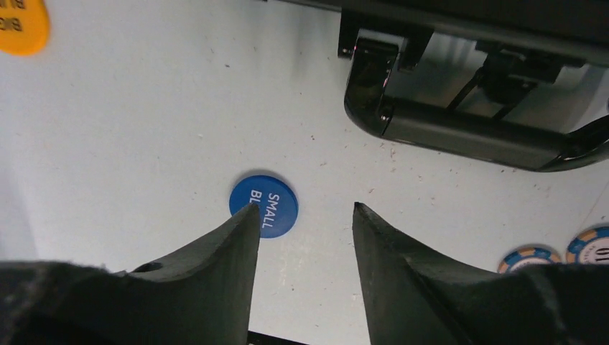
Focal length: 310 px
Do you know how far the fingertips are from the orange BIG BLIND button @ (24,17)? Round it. about 21 cm
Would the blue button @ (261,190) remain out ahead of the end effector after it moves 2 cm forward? yes
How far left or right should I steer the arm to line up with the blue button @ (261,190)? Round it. left 3 cm
